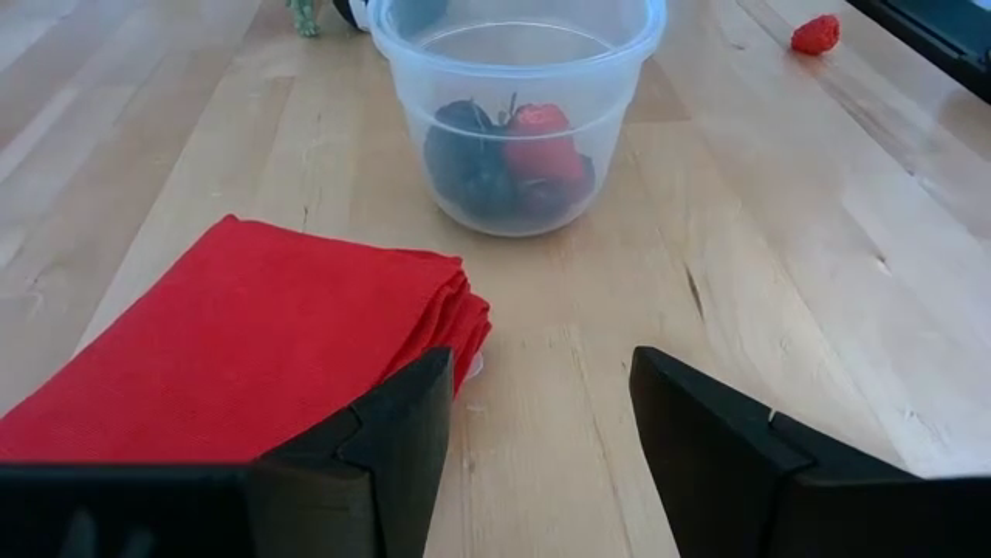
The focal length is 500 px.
[request] Quick sanity check: is the red folded cloth located at <250, 357> closer than 17 cm to the end effector tips?
[reply] yes
